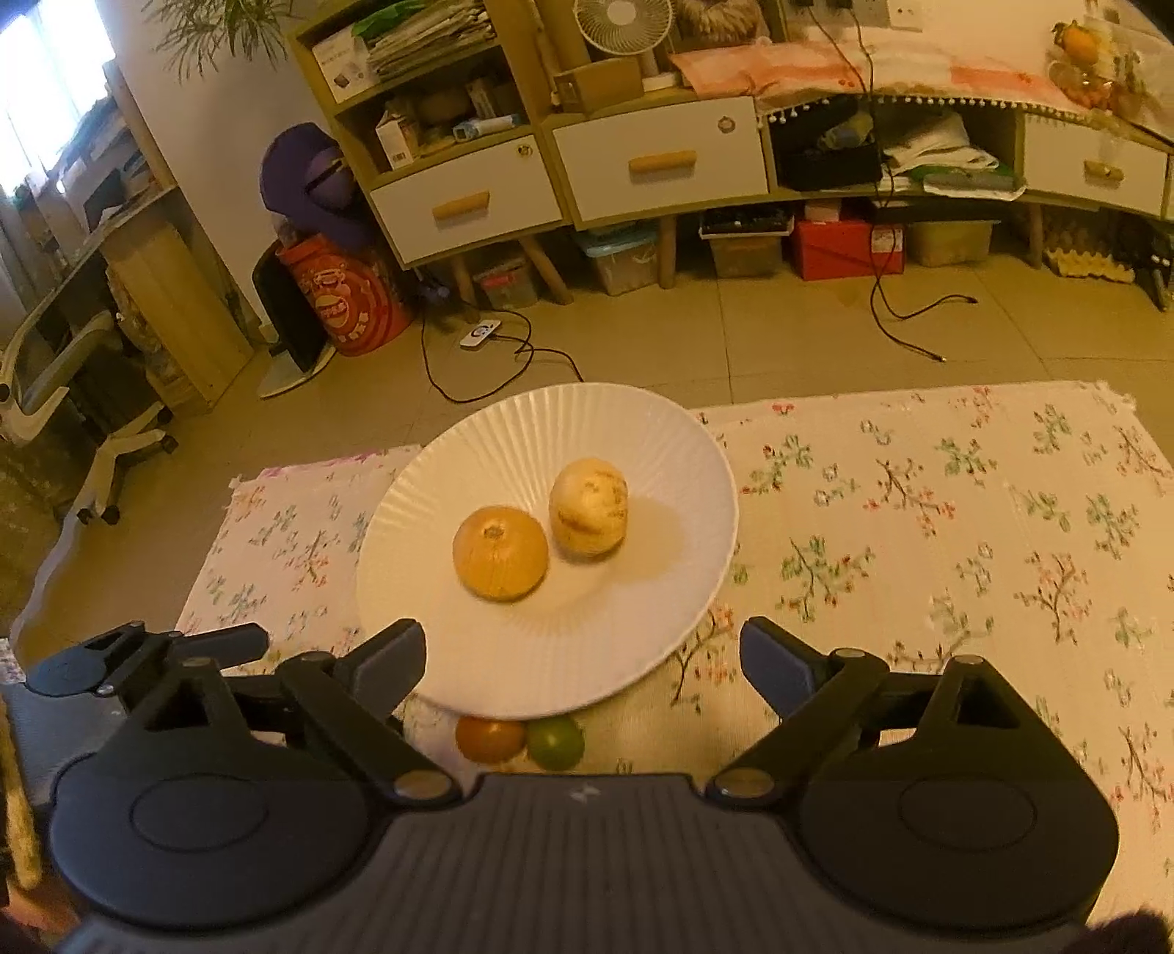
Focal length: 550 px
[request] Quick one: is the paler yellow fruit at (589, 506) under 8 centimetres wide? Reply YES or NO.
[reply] YES.
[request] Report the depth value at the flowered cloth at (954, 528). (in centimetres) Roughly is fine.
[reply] 24 centimetres.
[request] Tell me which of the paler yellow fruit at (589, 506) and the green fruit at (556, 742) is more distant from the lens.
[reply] The paler yellow fruit.
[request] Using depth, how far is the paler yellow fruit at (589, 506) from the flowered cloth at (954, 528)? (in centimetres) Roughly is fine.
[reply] 20 centimetres.
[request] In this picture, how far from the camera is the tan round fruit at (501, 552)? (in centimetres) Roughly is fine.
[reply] 28 centimetres.
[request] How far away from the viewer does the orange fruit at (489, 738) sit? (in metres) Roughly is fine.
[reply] 0.23 metres.
